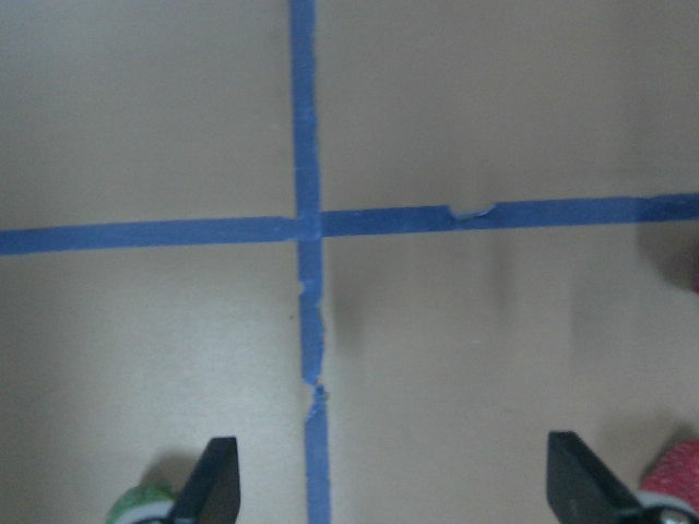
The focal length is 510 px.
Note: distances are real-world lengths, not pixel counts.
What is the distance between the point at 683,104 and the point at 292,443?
0.658 feet

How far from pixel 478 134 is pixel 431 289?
6.2 centimetres

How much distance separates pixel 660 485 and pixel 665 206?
0.11 m

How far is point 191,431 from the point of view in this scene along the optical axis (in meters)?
0.20

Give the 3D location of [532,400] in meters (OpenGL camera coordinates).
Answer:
(0.072, -0.054, -0.202)

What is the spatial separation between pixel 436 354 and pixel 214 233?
0.10 metres

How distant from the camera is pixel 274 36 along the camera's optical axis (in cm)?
19.0

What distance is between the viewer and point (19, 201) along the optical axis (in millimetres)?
195

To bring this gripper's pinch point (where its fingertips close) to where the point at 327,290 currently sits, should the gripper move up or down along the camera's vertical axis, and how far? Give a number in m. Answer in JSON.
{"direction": "up", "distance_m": 0.047}

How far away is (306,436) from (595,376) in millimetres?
118

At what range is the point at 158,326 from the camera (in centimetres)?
19.9

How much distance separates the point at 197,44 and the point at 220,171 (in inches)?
1.89

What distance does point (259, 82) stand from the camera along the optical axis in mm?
191

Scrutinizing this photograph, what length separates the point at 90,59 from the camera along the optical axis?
0.19 metres

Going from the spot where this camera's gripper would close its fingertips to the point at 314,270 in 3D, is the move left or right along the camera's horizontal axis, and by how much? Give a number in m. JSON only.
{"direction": "left", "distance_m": 0.027}

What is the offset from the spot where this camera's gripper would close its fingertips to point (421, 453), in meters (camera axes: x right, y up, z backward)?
(0.016, -0.019, -0.044)

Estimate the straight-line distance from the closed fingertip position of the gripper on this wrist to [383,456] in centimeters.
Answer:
4.8

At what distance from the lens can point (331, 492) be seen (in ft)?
0.67

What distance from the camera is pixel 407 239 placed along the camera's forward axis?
19.6cm

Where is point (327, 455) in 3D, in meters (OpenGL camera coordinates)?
(-0.010, -0.077, -0.204)

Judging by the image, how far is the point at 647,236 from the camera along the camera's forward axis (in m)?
0.20

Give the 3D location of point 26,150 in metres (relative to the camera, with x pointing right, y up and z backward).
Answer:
(-0.124, 0.044, -0.193)
